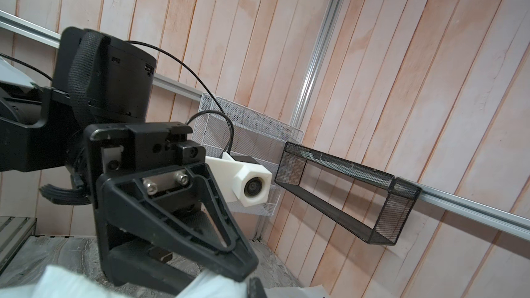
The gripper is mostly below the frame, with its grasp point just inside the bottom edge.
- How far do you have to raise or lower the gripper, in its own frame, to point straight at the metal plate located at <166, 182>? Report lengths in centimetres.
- 2.3cm up
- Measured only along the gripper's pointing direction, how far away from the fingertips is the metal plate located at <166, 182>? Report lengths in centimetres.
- Approximately 5.3cm
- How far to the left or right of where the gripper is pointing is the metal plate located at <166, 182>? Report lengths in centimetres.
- 5.2cm to the left
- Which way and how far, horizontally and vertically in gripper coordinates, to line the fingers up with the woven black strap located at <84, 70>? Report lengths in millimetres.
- 118mm to the left, 83mm up
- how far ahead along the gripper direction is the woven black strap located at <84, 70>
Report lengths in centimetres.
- Approximately 10.1cm
